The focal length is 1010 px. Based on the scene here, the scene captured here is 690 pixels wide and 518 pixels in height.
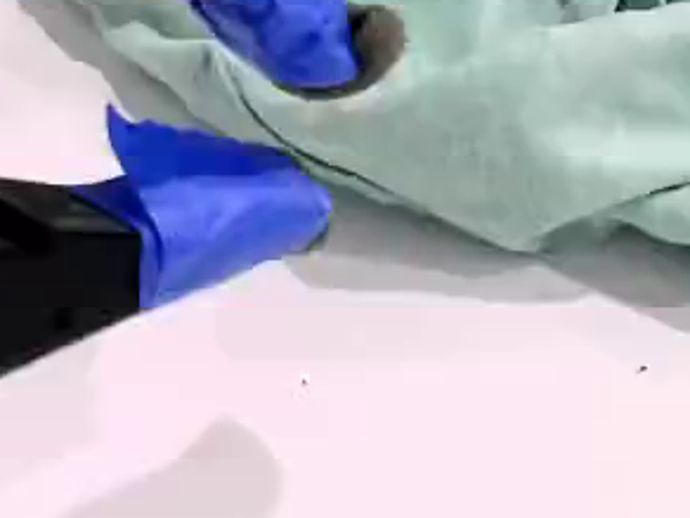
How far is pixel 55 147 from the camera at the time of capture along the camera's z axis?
19.7cm

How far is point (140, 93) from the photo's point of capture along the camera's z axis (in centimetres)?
20.8

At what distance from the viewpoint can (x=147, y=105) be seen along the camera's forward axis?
0.20 metres

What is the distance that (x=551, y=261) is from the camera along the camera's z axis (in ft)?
0.56
